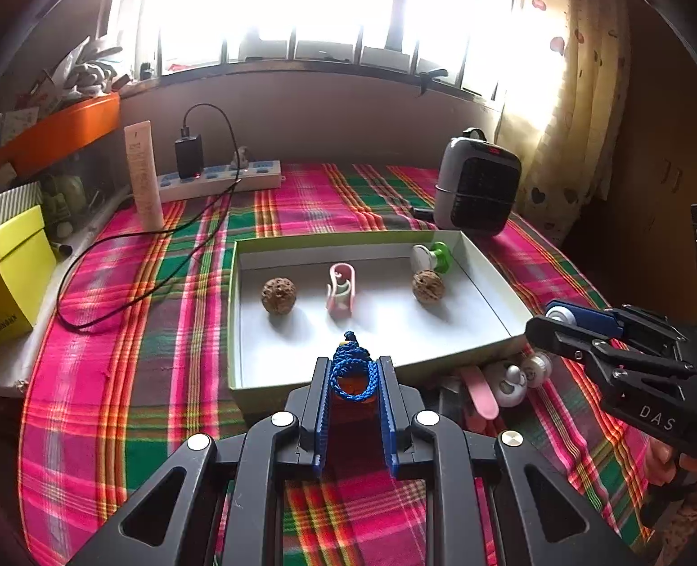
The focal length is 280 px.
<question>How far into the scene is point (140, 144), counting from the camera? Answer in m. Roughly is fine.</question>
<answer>The depth is 0.22 m.</answer>
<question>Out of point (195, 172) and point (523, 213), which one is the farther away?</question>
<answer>Point (523, 213) is the farther one.</answer>
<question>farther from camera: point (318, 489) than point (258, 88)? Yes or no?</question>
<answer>no</answer>
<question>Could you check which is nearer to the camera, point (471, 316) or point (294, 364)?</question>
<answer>Point (294, 364) is the nearer one.</answer>
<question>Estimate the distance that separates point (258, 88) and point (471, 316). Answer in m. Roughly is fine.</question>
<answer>Estimated: 0.54 m.</answer>
